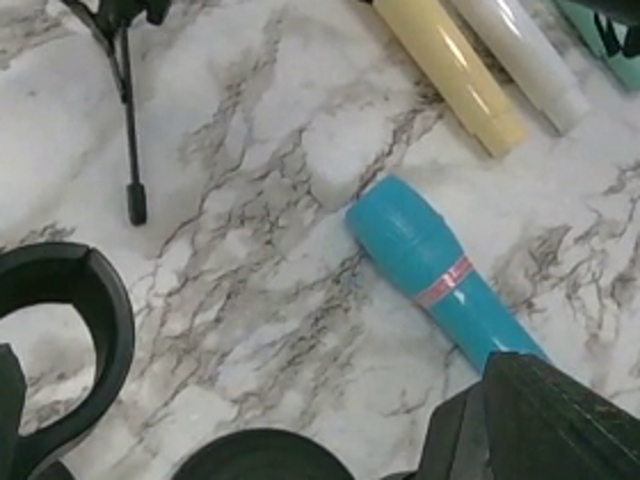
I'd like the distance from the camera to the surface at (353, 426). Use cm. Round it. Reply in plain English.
The surface at (353, 426) lies at roughly 47 cm from the camera.
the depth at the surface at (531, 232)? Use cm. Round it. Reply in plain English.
The estimated depth of the surface at (531, 232) from the camera is 56 cm.
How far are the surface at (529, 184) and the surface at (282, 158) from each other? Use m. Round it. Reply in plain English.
The surface at (529, 184) and the surface at (282, 158) are 0.17 m apart.
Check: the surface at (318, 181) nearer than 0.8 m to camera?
yep
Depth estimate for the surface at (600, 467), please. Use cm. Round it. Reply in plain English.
The surface at (600, 467) appears at a camera distance of 10 cm.
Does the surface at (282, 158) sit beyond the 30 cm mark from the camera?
yep
